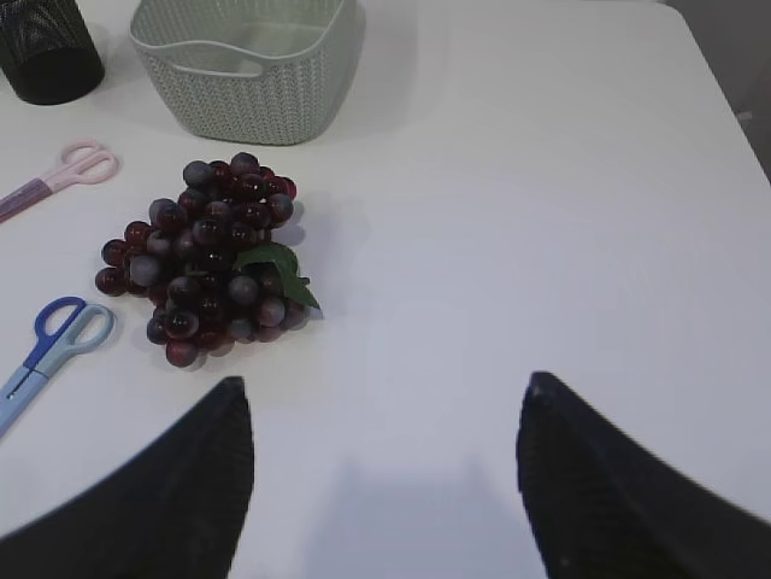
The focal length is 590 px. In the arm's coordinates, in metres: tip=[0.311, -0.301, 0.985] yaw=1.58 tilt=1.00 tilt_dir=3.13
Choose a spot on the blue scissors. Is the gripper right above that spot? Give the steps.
Blue scissors: pixel (54, 349)
Where the gripper would land: (366, 547)
Offset right in the picture ≈ -0.193 m
Offset up in the picture ≈ 0.116 m
Picture right, in the arm's axes = (cos(yaw), sin(yaw)) = (cos(1.58), sin(1.58)) = (-0.009, 1.000)
Picture up, in the arm's axes = (-sin(yaw), cos(yaw)) = (-1.000, -0.009)
Move = offset right × picture right + offset up × picture up = -0.193 × (-0.009, 1.000) + 0.116 × (-1.000, -0.009) = (-0.114, -0.194) m
Target = tip + move = (0.311, -0.301) + (-0.114, -0.194) = (0.197, -0.495) m
Distance to move = √((-0.114)² + (-0.194)²) = 0.225 m
Lined up (within 0.02 m)? 0.225 ≥ 0.02, so no
